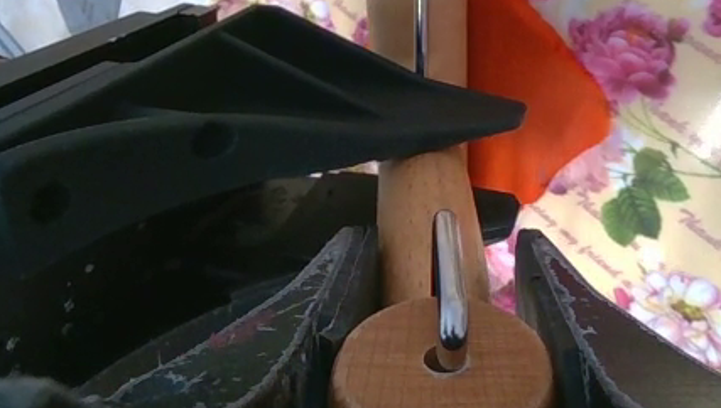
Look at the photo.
| distant one of the surface at (x=267, y=125), the surface at (x=284, y=186) | The surface at (x=284, y=186). |
| straight-line distance the surface at (x=34, y=54) to the surface at (x=563, y=365) | 5.3 inches. |
| the surface at (x=34, y=54) distance from lens | 6.6 inches. |
